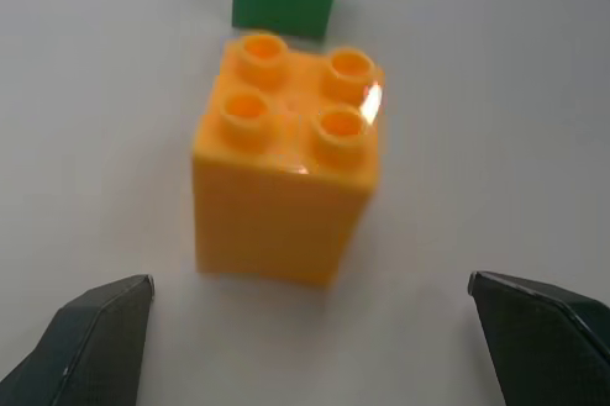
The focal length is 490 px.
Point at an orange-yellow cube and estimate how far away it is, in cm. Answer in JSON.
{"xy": [287, 174], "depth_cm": 7.9}
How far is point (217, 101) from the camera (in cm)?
8.2
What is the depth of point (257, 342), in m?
0.10
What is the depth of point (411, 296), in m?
0.11
